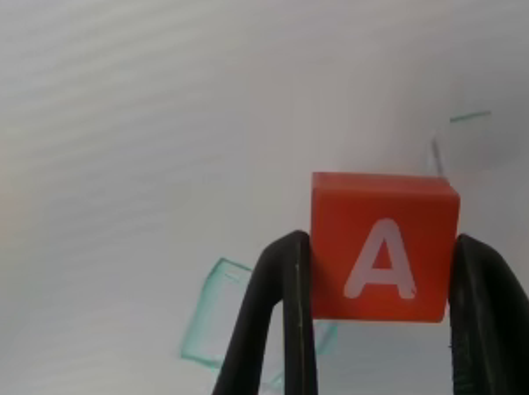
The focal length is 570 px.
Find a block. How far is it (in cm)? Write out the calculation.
Position in the image: (382, 215)
Endpoints: (311, 244), (452, 250)
Span in pixels = sqrt((452 - 311)^2 + (250 - 244)^2) = 141 px
Physical span: about 2.9 cm
Distance = focal length * physical span / span in pixels = 570 * 2.9 / 141 = 11.7 cm
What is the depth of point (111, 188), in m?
0.163
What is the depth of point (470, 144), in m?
0.157
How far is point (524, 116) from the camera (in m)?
0.154
